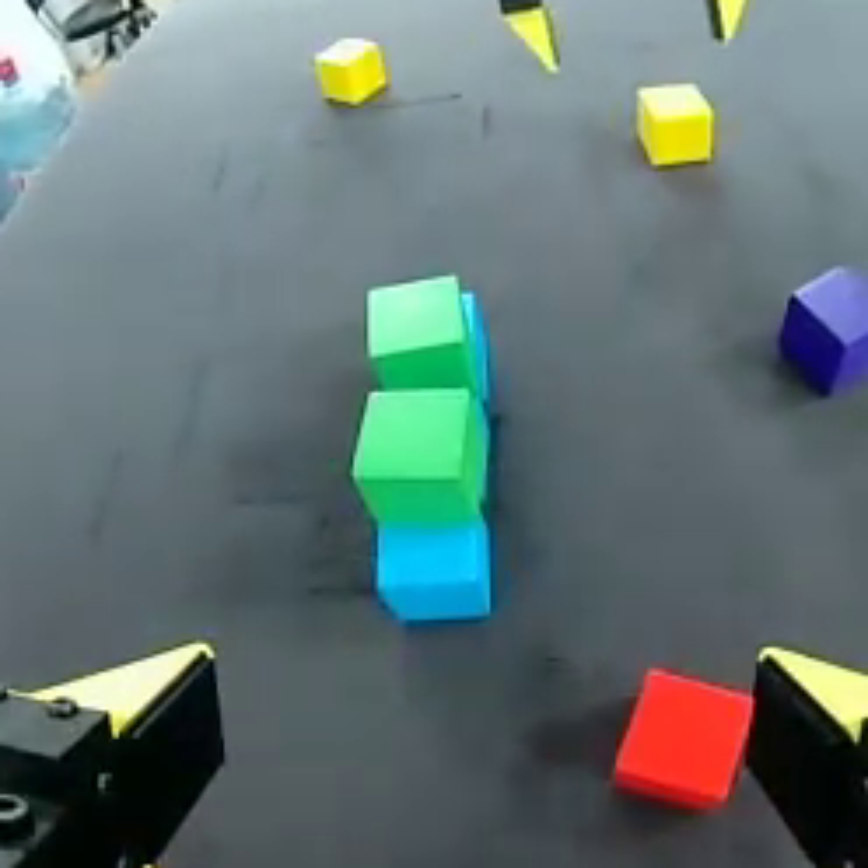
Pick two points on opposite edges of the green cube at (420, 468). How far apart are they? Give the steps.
True size ~ 3.7 cm
Edge pixels: (420, 393), (420, 523)
Apparent size = 523 - 393 = 130 px
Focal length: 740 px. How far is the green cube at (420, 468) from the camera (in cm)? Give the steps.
Depth = focal length * true size / apparent size = 740 * 3.7 / 130 = 21.1 cm
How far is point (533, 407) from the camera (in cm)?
27.7
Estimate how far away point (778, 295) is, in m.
0.292
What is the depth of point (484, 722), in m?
0.208
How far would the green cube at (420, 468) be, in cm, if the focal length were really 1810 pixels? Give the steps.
Depth = focal length * true size / apparent size = 1810 * 3.7 / 130 = 51.5 cm
